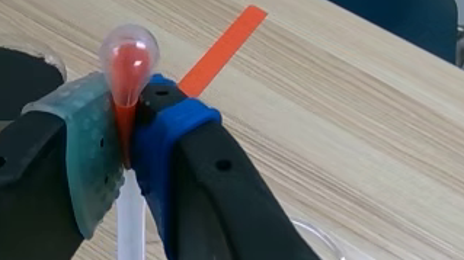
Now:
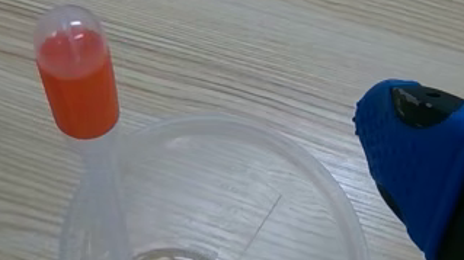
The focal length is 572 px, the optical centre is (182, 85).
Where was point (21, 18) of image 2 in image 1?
[364, 209]
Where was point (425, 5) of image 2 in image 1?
out of view
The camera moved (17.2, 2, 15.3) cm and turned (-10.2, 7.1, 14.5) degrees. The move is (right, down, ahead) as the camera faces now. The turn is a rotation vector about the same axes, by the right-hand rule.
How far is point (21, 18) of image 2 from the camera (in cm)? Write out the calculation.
In image 1: (364, 209)
Lens distortion: small
Corrected for the turn = (364, 209) rotated by (10.2, -7.1, -14.5) degrees = (298, 66)
Disparity in x = 298 − 21 = 277 px
Pixels from centre = 298 − 182 = 116 px
Depth = (focal length × move right − pixels from centre × move ahead) ÷ disparity = (572 × 17.2 − 116 × 15.3) ÷ 277 = (9838.4 − 1774.8) ÷ 277 = 8063.6 ÷ 277 = 29.1 cm
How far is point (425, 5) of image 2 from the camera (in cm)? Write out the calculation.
In image 1: out of view, so can't triangulate
Depth ≈ 33.0 cm
